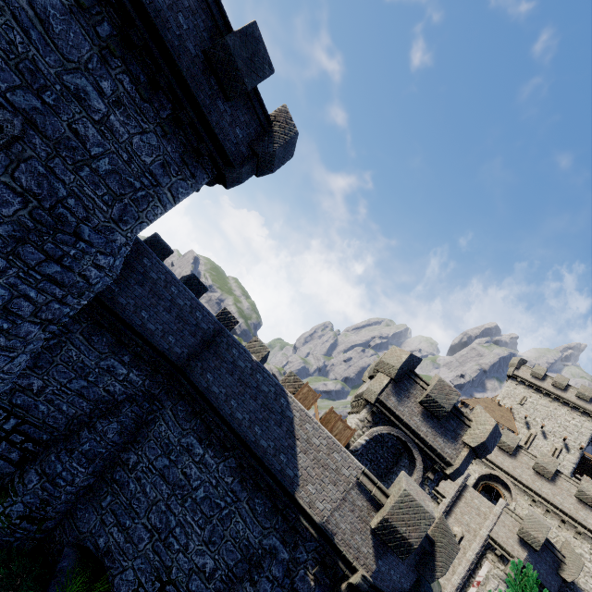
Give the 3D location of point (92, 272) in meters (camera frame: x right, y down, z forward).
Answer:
(-6.17, -0.71, 8.96)

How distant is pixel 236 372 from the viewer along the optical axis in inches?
514

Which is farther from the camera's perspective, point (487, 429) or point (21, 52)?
point (487, 429)

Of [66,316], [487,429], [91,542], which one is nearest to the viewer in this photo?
[66,316]

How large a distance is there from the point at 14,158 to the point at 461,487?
33.4m

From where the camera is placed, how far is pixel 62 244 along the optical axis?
27.4 feet

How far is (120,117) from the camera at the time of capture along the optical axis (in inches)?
327

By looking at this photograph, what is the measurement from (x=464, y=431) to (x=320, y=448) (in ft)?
29.3

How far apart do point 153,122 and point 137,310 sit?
22.5 ft

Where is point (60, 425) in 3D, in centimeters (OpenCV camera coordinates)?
(-929, 509, 1168)

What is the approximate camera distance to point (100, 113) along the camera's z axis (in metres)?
8.02

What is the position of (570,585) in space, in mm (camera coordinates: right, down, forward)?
(20515, 21622, 22141)

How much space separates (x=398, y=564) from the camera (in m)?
11.1

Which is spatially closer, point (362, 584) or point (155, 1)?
point (155, 1)

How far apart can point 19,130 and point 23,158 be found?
2.06ft

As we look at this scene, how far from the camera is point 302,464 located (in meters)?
11.6

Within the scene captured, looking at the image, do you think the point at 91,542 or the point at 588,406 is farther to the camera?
the point at 588,406

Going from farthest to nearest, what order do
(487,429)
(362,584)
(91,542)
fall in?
(487,429) → (91,542) → (362,584)

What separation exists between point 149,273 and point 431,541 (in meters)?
15.6

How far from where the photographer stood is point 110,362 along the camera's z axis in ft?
39.9

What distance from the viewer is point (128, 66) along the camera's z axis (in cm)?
802

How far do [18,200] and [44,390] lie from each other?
745 cm

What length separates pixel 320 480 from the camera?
11391mm
